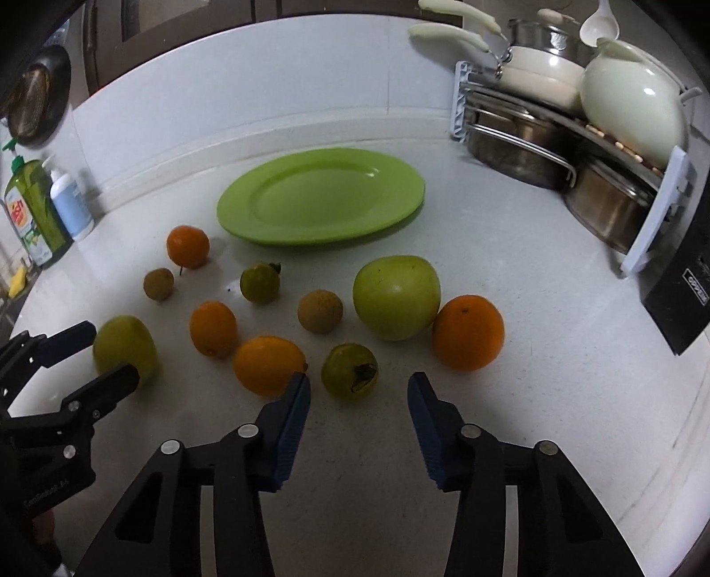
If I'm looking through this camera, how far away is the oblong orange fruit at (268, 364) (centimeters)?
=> About 12.6 cm.
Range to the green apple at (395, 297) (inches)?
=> Looks like 5.3 in.
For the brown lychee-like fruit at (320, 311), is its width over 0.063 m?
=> no
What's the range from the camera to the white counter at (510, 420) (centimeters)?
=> Approximately 12.7 cm.
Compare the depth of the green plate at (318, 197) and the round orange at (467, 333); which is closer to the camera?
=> It's the round orange.
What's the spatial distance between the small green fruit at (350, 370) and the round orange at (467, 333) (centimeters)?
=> approx 6.1 cm
